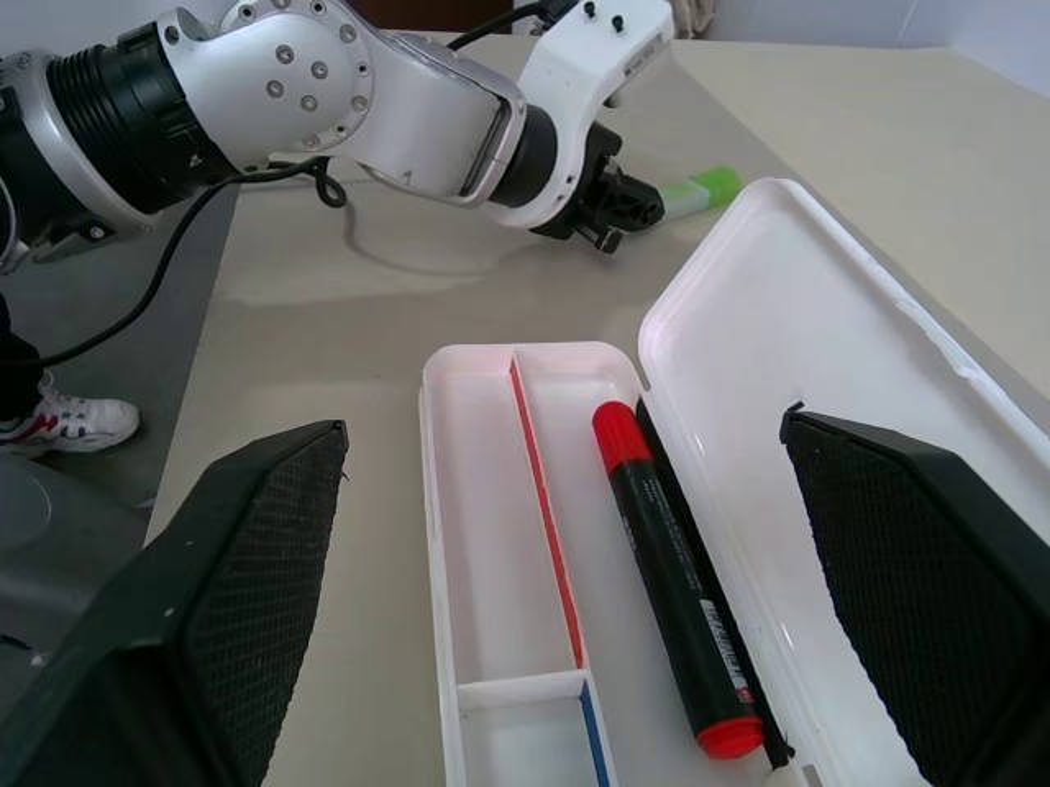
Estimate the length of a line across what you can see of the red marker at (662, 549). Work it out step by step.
Real size ≈ 12.3 cm
Edges: (609, 403), (738, 756)
Apparent size = √((738 - 609)² + (756 - 403)²) = 376 px
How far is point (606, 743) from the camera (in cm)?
16.7
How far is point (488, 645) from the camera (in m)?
0.20
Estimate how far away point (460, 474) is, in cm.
23.8
